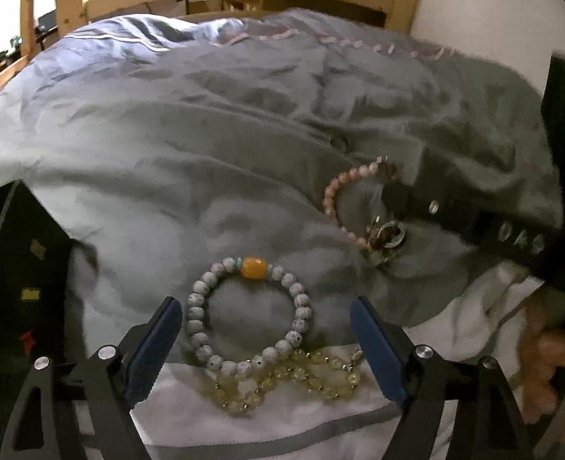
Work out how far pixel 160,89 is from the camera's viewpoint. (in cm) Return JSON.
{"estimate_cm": 22.3}
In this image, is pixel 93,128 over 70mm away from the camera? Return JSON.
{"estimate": true}
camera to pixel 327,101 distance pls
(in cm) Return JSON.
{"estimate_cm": 24.0}
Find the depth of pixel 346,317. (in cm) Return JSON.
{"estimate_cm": 13.3}
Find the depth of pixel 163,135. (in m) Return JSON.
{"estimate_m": 0.183}
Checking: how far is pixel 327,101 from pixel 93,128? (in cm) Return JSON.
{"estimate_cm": 23.7}
